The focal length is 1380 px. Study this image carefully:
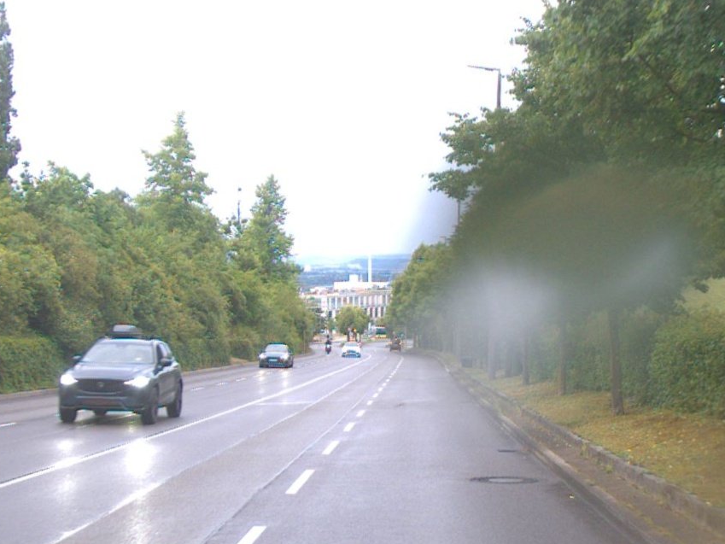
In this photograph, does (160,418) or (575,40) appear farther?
(160,418)

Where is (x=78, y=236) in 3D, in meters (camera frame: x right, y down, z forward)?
(-10.43, -1.20, 51.47)

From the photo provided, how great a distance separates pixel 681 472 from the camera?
44.7ft

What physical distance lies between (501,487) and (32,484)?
5.43 meters

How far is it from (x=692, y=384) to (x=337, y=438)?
7361mm

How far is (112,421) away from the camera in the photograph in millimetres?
28985

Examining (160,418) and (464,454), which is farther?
(160,418)

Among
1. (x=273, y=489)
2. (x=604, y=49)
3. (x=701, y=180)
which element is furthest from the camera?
(x=273, y=489)

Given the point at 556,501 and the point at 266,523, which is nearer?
the point at 266,523

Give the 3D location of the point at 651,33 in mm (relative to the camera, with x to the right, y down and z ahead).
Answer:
(2667, -2100, 12778)

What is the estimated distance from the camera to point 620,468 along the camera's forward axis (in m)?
16.0

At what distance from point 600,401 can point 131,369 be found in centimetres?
968

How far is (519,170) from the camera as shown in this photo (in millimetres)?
21565

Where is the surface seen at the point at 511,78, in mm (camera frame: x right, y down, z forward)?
(2481, -3058, 23067)

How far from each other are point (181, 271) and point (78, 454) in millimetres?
60198

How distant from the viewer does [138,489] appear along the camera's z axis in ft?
50.7

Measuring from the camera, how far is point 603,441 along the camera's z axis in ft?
61.2

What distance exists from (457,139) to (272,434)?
6.51m

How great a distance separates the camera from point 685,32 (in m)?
11.8

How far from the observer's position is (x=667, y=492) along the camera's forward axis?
13002mm

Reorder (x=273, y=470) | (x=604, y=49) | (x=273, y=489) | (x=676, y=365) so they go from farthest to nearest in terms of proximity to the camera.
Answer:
(x=676, y=365)
(x=273, y=470)
(x=273, y=489)
(x=604, y=49)

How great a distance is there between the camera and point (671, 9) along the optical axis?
11.2 meters

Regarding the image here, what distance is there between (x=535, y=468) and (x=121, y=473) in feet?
18.5
